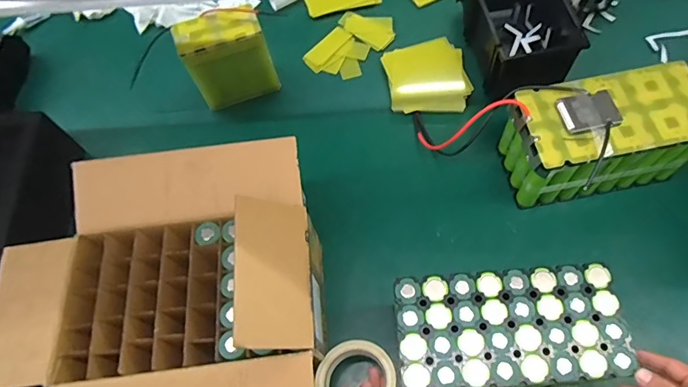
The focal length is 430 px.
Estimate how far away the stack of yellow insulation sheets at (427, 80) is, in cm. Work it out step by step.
Edges: (388, 84), (472, 84)
Physical span ~ 16.1 cm
Apparent span = 472 - 388 = 84 px
Distance = focal length * physical span / apparent span = 430 * 16.1 / 84 = 82.4 cm
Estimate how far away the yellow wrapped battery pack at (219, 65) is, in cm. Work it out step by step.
Edges: (209, 11), (241, 103)
Physical span ~ 17.8 cm
Apparent span = sqrt((241 - 209)**2 + (103 - 11)**2) = 97 px
Distance = focal length * physical span / apparent span = 430 * 17.8 / 97 = 78.9 cm
